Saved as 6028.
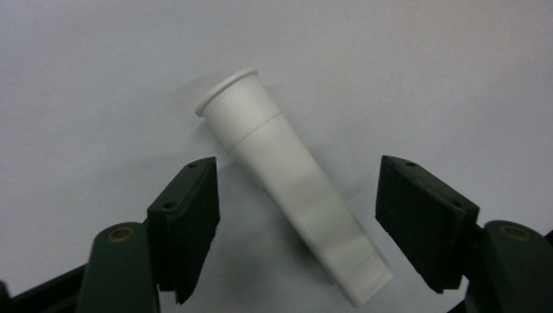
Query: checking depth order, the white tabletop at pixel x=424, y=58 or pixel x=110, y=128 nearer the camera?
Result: Pixel x=110, y=128
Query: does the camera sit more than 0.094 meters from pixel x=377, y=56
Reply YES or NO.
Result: YES
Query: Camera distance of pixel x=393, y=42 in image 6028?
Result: 0.130 meters
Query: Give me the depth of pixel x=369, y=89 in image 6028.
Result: 0.126 meters
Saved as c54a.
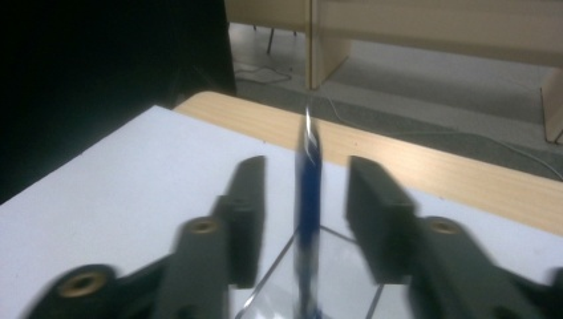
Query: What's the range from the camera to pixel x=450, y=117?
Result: 1.539 meters
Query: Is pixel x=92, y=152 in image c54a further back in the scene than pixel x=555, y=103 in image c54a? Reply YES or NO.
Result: NO
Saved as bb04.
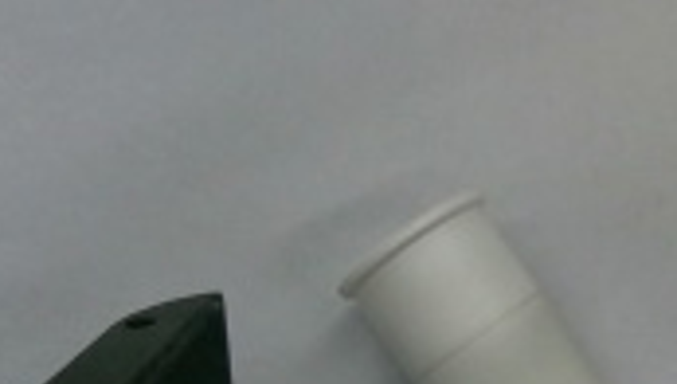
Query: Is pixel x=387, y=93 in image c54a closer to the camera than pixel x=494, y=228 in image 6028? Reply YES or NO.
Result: NO
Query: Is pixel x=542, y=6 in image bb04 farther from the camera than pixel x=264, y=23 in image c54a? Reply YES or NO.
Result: NO
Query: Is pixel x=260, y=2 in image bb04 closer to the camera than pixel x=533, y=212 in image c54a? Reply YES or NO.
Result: YES
